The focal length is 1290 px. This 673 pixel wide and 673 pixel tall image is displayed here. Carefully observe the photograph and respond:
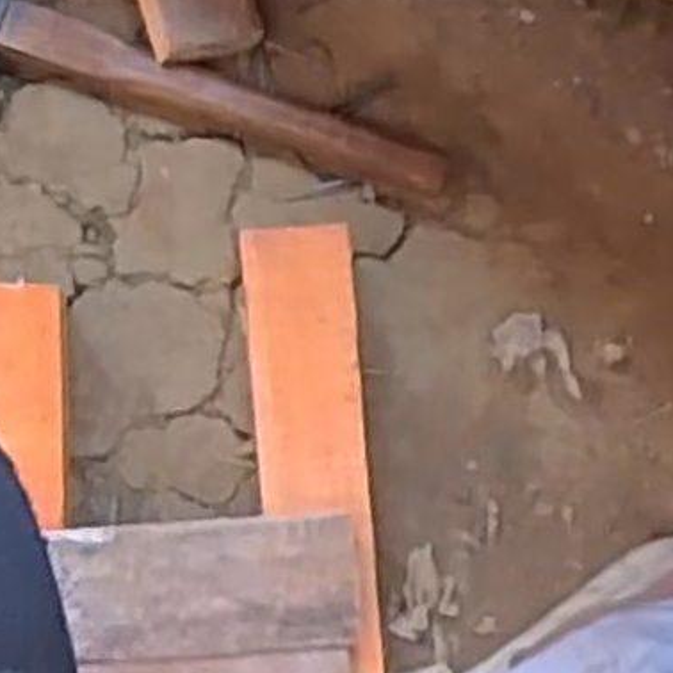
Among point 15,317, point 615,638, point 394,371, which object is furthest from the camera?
point 394,371

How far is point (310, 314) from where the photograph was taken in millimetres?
649

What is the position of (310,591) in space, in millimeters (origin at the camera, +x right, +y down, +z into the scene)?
(-13, 117, 617)

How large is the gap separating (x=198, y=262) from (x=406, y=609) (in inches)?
8.16

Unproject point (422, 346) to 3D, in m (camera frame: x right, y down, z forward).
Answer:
(0.045, 0.004, 0.697)

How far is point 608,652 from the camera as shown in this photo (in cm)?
56.4

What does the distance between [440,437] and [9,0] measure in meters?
0.326

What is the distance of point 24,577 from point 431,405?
52.3 cm

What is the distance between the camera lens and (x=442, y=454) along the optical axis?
0.693 meters

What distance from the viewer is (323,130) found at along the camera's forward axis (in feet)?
2.260

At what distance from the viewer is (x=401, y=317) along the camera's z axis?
0.698 metres

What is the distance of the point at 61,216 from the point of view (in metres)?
0.685

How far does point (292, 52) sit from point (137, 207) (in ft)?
0.401

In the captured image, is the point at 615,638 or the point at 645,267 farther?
the point at 645,267

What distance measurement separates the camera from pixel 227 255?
69.5cm

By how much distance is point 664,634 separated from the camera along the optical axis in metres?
0.549

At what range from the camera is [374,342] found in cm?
69.2

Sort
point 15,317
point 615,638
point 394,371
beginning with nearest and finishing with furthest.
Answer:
point 615,638, point 15,317, point 394,371

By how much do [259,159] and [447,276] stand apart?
120 millimetres

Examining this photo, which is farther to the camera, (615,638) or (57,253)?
(57,253)

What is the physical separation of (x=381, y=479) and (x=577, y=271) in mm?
156

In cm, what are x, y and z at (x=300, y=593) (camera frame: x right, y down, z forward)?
(-1.8, 11.8, 61.6)
